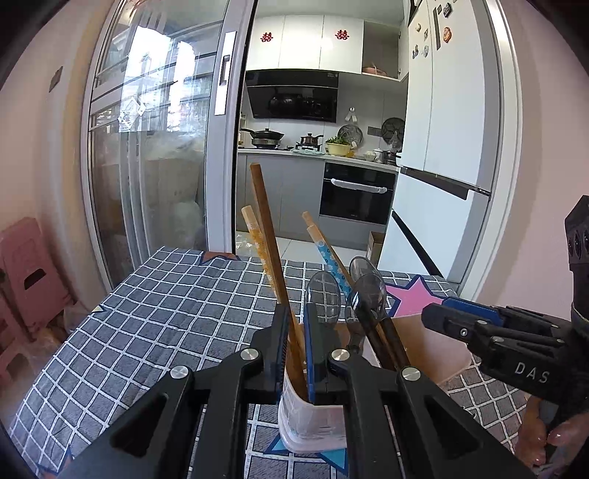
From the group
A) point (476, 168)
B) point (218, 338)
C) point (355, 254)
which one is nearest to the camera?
point (218, 338)

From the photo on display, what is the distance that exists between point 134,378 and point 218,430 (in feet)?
0.909

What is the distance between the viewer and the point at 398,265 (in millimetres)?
1048

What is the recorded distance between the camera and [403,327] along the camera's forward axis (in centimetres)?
19.2

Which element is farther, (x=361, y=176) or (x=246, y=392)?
(x=361, y=176)

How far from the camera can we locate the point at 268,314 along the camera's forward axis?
0.369 m

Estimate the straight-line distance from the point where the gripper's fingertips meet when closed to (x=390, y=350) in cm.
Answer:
8.0

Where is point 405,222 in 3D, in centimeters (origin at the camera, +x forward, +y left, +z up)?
(104.4, -54.6, 14.8)

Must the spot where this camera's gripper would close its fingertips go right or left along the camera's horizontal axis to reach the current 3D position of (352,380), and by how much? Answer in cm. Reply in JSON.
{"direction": "right", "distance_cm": 1.9}

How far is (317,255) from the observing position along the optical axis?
72.88 inches

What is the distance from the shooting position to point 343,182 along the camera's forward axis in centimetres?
174.8

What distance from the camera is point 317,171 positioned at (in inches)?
69.92

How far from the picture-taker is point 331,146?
5.920 ft

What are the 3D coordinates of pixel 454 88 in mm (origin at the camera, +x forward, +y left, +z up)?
(471, -527, 550)

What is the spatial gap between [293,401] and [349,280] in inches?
4.03

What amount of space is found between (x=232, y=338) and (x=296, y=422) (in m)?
0.200

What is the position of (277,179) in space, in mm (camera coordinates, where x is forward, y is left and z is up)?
(1864, 171, 621)

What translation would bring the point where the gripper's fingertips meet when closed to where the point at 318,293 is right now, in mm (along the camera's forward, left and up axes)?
(46, -17, 3)

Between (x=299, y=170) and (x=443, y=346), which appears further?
(x=299, y=170)

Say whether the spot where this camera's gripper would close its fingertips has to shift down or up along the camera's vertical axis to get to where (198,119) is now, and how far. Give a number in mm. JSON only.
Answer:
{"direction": "up", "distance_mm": 347}

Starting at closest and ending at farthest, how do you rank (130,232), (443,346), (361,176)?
(443,346)
(130,232)
(361,176)

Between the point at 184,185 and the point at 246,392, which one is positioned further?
the point at 184,185

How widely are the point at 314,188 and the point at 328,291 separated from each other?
175.9 cm

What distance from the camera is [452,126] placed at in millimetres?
537

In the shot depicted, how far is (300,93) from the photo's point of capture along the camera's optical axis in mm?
1826

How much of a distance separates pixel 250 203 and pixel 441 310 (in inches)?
78.66

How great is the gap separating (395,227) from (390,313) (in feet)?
3.071
